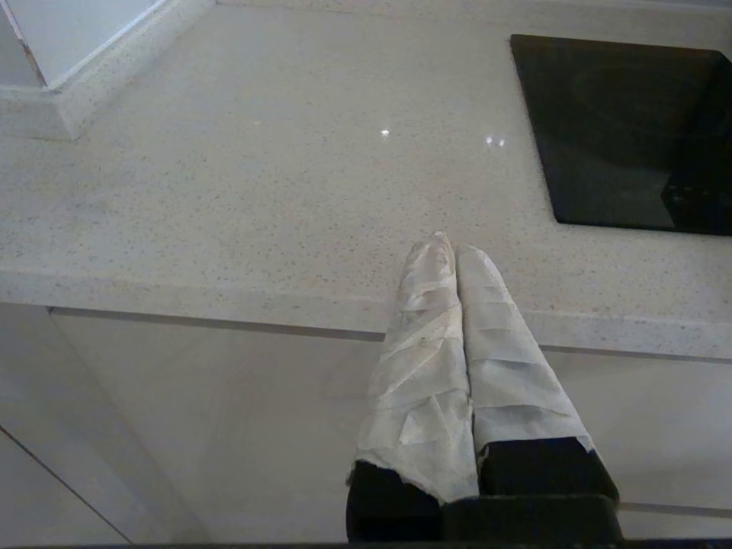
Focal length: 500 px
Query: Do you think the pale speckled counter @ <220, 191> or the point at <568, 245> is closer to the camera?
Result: The nearer one is the point at <568, 245>.
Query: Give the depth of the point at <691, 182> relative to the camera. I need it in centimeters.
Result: 47.5 centimeters, roughly.
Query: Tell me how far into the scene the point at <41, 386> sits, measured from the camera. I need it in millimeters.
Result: Somewhere near 557 millimeters.
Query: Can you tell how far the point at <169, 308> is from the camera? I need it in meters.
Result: About 0.427 meters.
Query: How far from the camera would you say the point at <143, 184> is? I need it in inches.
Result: 19.7 inches, roughly.
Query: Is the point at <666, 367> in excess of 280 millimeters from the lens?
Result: yes
